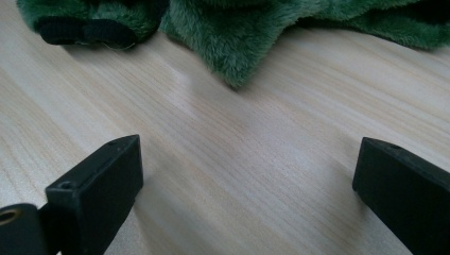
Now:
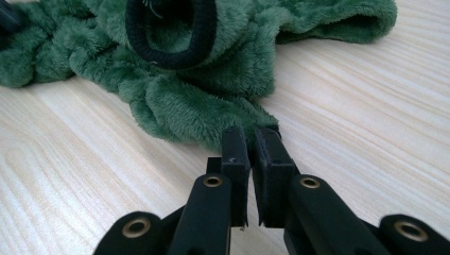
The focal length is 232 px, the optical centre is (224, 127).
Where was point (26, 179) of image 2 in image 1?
out of view
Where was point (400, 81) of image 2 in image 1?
out of view
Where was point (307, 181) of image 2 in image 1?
on the gripper
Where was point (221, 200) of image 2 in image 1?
on the gripper
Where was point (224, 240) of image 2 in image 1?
on the gripper
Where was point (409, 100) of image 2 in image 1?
out of view
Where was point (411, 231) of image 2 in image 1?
on the gripper
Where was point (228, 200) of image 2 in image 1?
on the gripper
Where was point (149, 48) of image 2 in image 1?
out of view
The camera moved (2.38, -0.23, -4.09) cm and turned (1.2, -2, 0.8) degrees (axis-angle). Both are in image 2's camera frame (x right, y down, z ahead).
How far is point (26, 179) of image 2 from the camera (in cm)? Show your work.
Same point in image 1: out of view, so can't triangulate
Depth by eye ≈ 14.2 cm
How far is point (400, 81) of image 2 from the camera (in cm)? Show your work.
Same point in image 1: out of view, so can't triangulate
Depth by eye ≈ 16.7 cm
